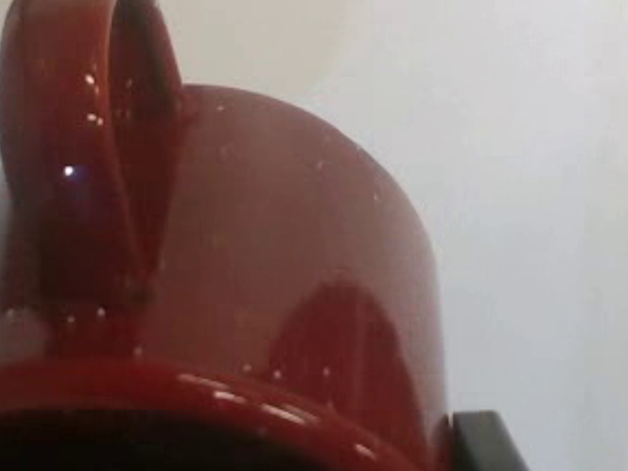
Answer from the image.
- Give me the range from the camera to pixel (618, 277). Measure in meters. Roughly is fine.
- 0.34 meters.
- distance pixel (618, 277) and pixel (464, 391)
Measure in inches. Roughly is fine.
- 2 inches.
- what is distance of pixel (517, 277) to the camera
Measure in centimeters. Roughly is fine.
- 34 centimeters.
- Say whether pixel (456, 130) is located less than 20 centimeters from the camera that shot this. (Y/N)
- N.
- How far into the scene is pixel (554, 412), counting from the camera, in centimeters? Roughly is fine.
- 35 centimeters.
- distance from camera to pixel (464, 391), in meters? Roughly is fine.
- 0.34 meters.
